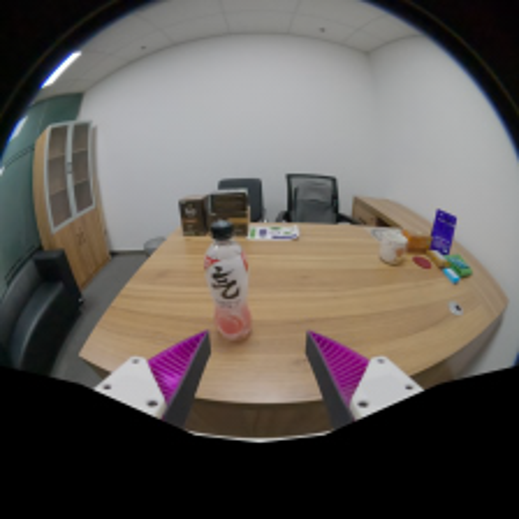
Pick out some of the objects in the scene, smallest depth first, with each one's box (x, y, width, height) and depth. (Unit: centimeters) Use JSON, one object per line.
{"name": "plastic drink bottle", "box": [204, 220, 49, 121], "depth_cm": 26.7}
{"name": "white cup", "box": [380, 232, 28, 32], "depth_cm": 53.3}
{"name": "dark red round object", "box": [412, 257, 19, 12], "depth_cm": 56.8}
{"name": "orange box", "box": [403, 229, 28, 24], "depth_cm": 62.1}
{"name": "dark brown box", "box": [209, 188, 39, 25], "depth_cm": 68.7}
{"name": "dark brown box", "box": [178, 195, 31, 41], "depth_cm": 70.8}
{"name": "wooden cabinet", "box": [352, 197, 47, 30], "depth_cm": 132.0}
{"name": "black office chair", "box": [276, 174, 83, 51], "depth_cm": 139.2}
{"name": "black office chair", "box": [218, 178, 48, 44], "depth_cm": 159.6}

